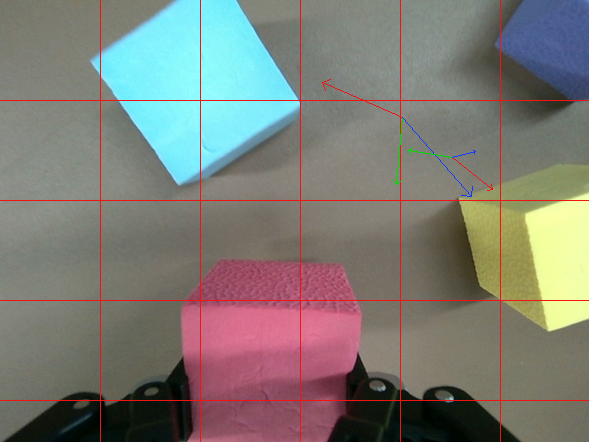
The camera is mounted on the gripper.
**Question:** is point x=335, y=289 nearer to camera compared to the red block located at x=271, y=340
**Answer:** no

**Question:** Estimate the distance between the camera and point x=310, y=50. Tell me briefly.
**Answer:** 19.4 cm from the camera.

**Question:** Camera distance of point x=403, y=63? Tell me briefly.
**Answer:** Looks like 19.7 cm.

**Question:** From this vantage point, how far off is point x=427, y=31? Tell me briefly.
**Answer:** Maybe 19.4 cm.

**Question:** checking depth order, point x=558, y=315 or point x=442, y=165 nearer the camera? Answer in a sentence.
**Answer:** The closer one is point x=558, y=315.

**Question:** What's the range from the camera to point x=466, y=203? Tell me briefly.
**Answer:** Roughly 20.4 cm.

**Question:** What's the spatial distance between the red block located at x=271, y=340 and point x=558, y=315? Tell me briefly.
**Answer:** Close to 13.6 cm.

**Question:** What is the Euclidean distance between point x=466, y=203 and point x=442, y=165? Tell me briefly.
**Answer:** About 2.6 cm apart.

